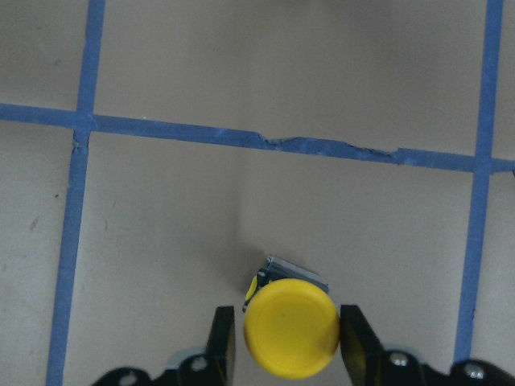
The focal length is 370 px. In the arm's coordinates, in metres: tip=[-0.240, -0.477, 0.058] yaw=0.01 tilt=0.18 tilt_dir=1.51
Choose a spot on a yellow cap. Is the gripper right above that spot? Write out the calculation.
Yellow cap: pixel (292, 321)
Going straight down, the gripper lands at: (286, 327)
Gap right in the picture ~ 0.001 m
Gap up in the picture ~ 0.007 m
Picture right, in the arm's axes = (cos(yaw), sin(yaw)) = (cos(0.01), sin(0.01)) = (1.000, 0.010)
Picture up, in the arm's axes = (-sin(yaw), cos(yaw)) = (-0.010, 1.000)
Move = gap right * picture right + gap up * picture up = 0.001 * (1.000, 0.010) + 0.007 * (-0.010, 1.000) = (0.001, 0.007) m
New position = tip + move = (-0.240, -0.477) + (0.001, 0.007) = (-0.239, -0.470) m
Distance to move = sqrt(0.001**2 + 0.007**2) = 0.007 m
Lined up (within 0.02 m)? 0.007 < 0.02, so yes
